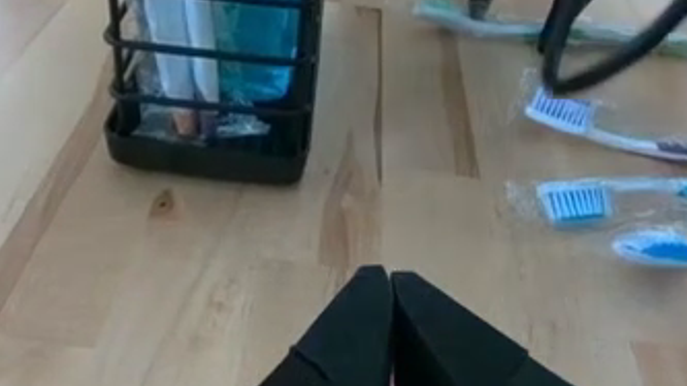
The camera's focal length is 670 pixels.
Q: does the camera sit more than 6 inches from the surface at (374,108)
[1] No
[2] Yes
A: [2]
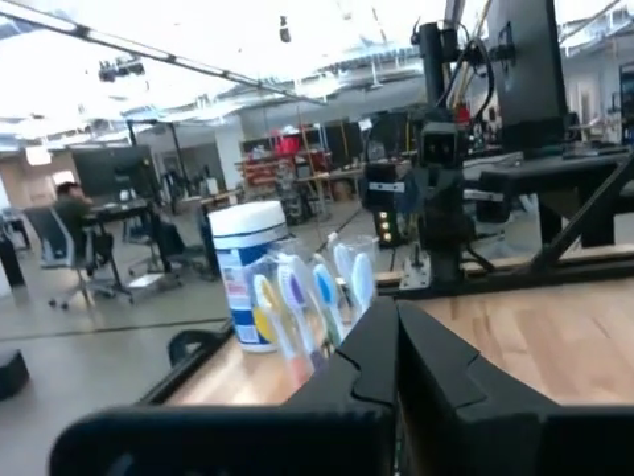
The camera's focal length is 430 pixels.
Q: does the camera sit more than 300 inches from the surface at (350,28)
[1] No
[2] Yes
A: [1]
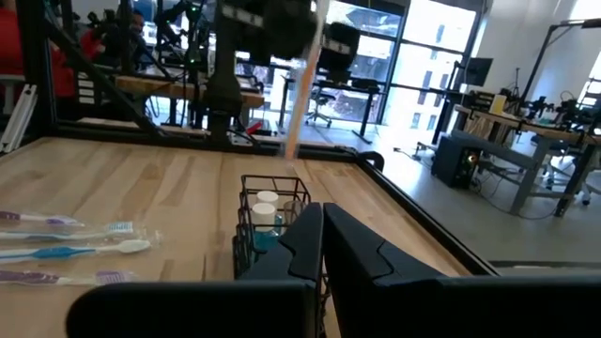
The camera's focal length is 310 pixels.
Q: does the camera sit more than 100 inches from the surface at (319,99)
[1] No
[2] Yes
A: [2]
